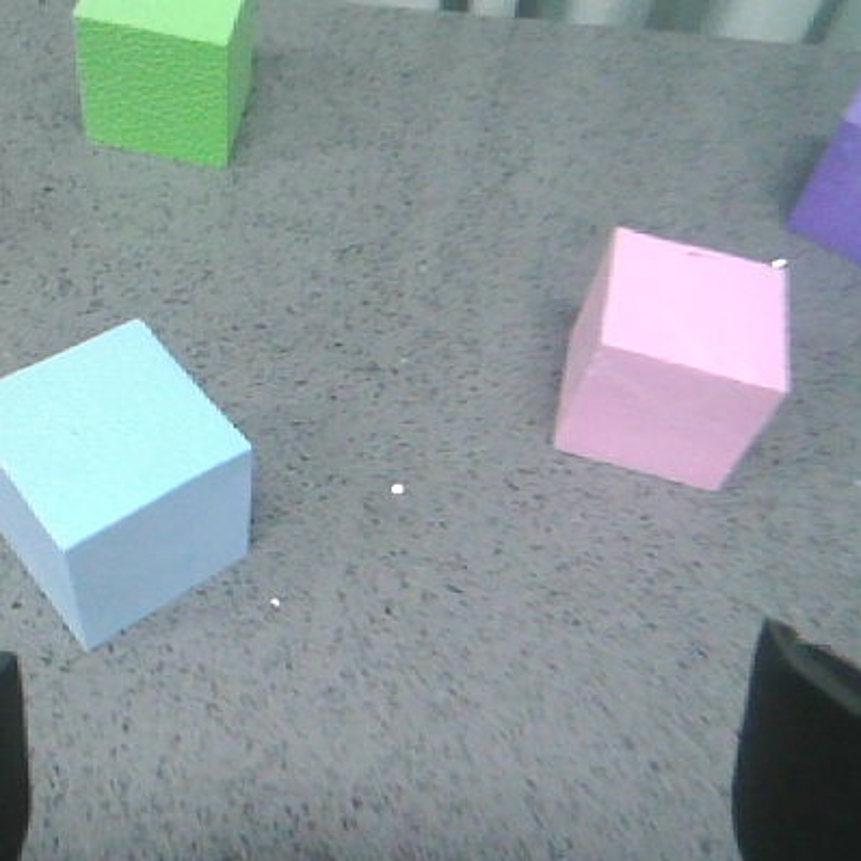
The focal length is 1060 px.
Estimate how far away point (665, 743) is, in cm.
33.2
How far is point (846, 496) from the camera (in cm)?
39.9
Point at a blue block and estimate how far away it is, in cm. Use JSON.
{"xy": [113, 474], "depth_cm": 28.9}
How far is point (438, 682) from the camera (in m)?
0.332
